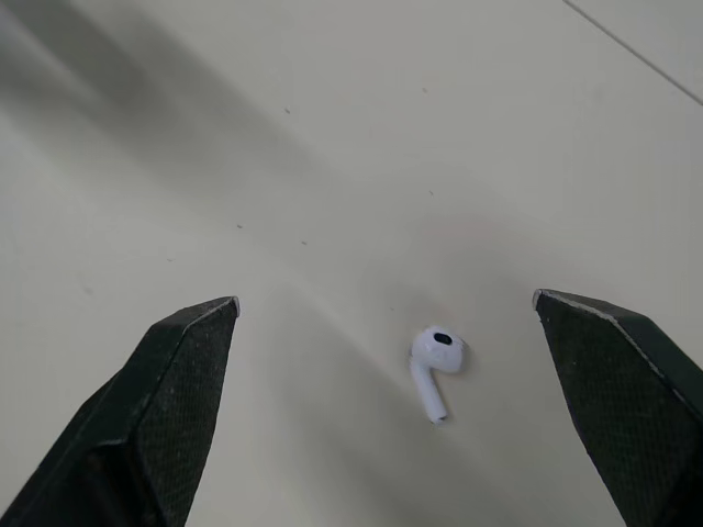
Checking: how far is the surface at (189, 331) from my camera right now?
~7.5 centimetres
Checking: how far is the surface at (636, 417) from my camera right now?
~6.7 centimetres
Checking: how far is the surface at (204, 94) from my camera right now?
~17.9 centimetres
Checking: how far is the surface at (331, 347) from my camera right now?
~15.4 centimetres
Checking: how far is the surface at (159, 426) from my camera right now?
~6.3 centimetres
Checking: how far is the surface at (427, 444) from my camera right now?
~14.4 centimetres
